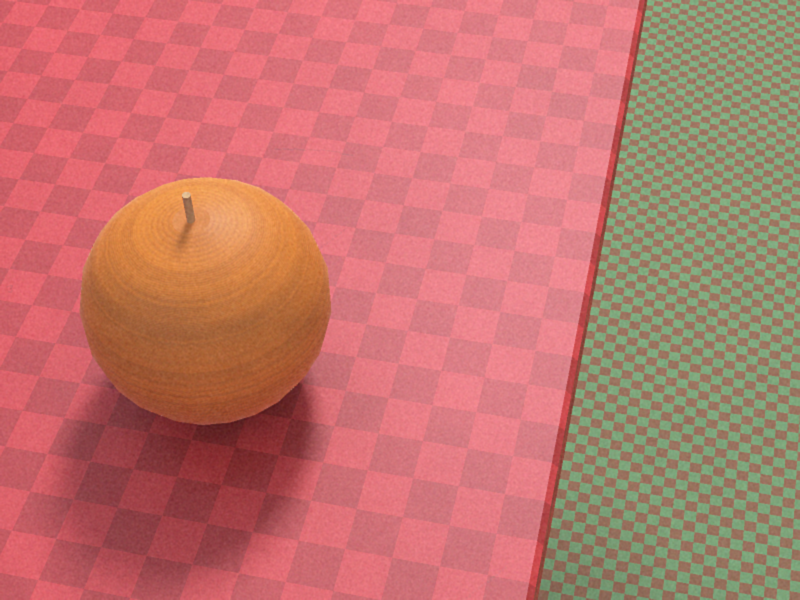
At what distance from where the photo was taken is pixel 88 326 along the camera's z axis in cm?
42.3

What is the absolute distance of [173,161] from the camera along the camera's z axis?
53.3 centimetres

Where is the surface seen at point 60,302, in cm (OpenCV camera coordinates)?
(-11.5, 0.1, 48.9)

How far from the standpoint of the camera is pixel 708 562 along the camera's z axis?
4.427 ft

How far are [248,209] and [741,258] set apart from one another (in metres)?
1.251

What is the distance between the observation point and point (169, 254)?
40.9cm

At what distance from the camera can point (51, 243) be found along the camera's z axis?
1.665 ft

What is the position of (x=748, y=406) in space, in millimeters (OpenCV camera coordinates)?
(353, 108, 1466)

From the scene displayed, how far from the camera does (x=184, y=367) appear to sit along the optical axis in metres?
0.409

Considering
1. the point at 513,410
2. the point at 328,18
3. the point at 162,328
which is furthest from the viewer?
the point at 328,18

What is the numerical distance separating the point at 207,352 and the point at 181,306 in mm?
15

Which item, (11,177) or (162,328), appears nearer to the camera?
(162,328)

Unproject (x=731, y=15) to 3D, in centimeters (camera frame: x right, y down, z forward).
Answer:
(43.0, -36.9, 187.9)

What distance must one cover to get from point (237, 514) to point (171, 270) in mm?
78

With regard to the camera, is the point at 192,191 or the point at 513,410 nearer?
the point at 192,191

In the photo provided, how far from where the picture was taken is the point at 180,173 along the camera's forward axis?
52.9cm

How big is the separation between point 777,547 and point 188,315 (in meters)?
1.064

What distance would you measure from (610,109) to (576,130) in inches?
0.70

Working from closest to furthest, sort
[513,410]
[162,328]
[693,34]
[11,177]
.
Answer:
[162,328] < [513,410] < [11,177] < [693,34]

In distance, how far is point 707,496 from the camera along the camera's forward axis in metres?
1.397

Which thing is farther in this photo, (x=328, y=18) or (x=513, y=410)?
(x=328, y=18)

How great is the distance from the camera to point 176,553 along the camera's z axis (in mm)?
424

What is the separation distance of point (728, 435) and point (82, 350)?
106.7cm
